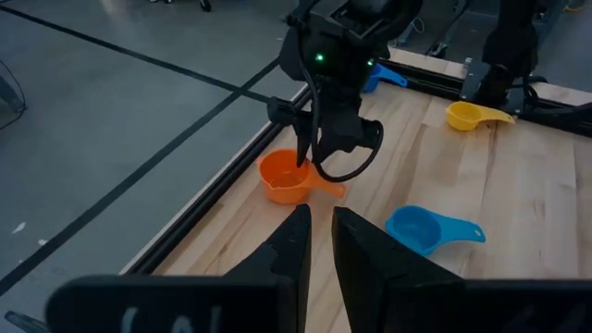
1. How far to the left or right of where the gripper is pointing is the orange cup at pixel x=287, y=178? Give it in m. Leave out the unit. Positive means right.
-0.030
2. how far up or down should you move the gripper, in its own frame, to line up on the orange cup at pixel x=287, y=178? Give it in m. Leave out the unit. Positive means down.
0.137
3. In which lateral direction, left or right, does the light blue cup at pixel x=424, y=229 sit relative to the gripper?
right
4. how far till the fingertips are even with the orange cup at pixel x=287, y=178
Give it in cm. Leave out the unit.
38.5
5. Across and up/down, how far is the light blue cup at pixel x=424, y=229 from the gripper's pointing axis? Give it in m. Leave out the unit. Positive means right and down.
0.172, 0.175
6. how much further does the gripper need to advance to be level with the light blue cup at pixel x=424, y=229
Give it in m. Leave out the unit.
0.282
